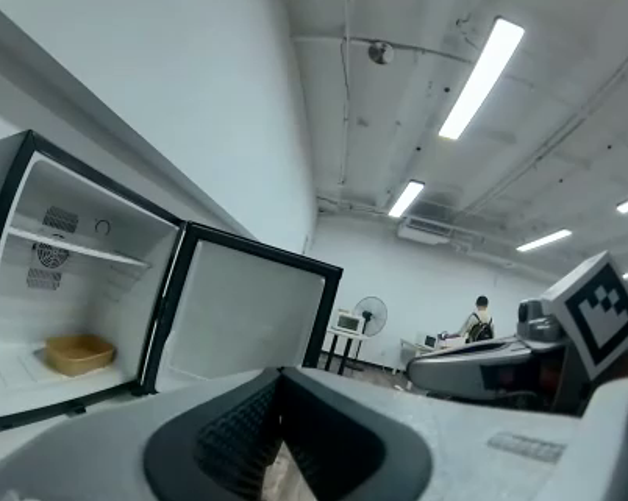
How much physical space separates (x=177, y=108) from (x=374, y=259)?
4.662 meters

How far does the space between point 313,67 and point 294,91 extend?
1.086 ft

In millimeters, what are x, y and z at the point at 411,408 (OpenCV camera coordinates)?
(34, 53, 69)

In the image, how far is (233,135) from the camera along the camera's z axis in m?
1.166

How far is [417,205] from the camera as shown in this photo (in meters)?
4.563

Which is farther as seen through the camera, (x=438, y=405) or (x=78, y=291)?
(x=78, y=291)

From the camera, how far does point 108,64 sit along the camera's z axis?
15.27 inches

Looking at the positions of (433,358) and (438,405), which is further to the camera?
(433,358)

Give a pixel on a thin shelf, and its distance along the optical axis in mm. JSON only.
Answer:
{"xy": [86, 252], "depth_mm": 333}

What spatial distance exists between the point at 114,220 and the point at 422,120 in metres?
3.136

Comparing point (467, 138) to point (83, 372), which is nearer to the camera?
point (83, 372)

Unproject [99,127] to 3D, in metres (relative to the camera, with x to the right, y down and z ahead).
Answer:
(-0.695, -0.416, 0.537)

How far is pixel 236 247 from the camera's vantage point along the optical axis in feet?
1.837

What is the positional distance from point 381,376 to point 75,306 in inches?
181.61

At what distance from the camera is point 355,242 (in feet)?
16.612

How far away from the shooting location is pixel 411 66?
1.875m

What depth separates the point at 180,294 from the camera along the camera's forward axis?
50.4 cm

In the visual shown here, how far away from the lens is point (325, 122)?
2.708 m
